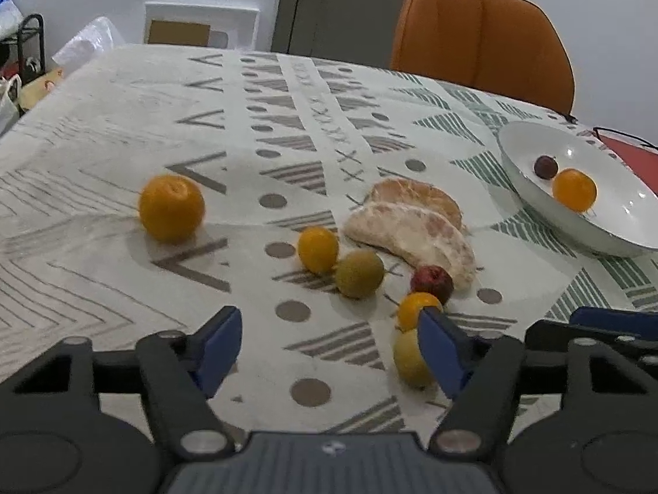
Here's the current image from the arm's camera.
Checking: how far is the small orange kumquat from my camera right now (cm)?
24.3

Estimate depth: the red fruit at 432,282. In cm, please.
23.7

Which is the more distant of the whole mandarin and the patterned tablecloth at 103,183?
patterned tablecloth

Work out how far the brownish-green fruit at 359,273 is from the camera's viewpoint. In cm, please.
23.2

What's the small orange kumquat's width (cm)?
2.4

